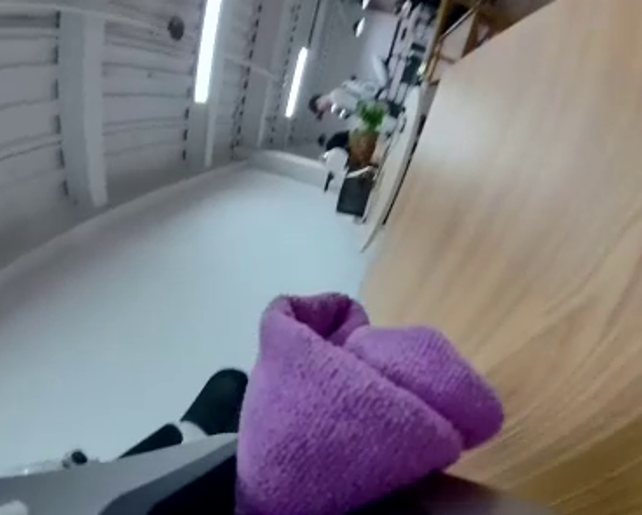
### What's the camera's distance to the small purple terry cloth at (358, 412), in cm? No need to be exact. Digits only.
7

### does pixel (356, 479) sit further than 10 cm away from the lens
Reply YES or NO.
NO

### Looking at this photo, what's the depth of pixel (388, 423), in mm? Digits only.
68

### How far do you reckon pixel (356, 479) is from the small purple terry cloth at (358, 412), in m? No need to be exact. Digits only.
0.02

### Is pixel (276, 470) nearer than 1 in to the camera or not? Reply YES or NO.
NO

